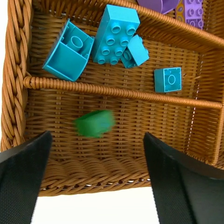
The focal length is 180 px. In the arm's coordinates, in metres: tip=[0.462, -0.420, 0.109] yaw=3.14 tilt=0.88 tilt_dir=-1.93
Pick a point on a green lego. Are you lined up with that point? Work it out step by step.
Green lego: at (94, 123)
Spot straight below the gripper: (77, 124)
Offset right in the picture ~ 0.014 m
Offset up in the picture ~ 0.004 m
Picture right, in the arm's axes = (cos(yaw), sin(yaw)) = (cos(3.14), sin(3.14)) = (-1.000, 0.002)
Picture up, in the arm's axes = (-sin(yaw), cos(yaw)) = (-0.002, -1.000)
Move = offset right * picture right + offset up * picture up = 0.014 * (-1.000, 0.002) + 0.004 * (-0.002, -1.000) = (-0.014, -0.004) m
Goal = tip + move = (0.462, -0.420) + (-0.014, -0.004) = (0.448, -0.424) m
Distance to move = sqrt((-0.014)**2 + (-0.004)**2) = 0.015 m
Lined up (within 0.02 m)? 0.015 < 0.02, so yes
